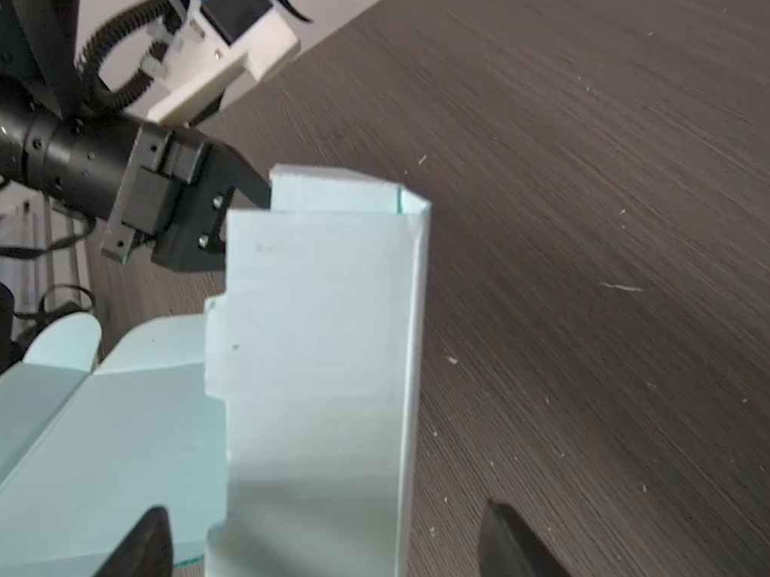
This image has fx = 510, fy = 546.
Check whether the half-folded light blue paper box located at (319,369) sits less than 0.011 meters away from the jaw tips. nope
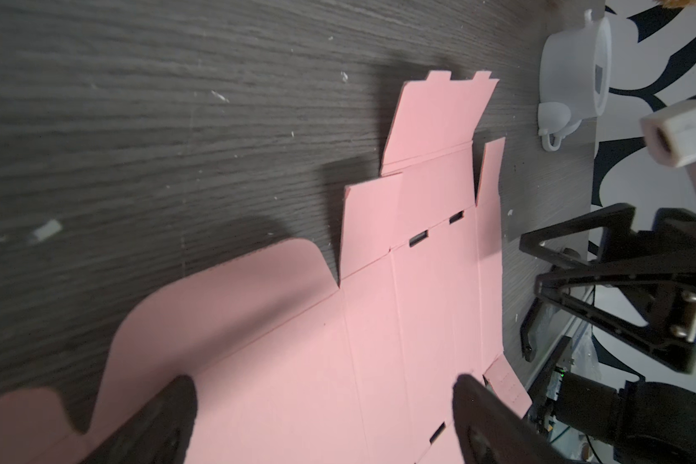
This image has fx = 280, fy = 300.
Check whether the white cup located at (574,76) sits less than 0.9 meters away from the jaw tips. yep
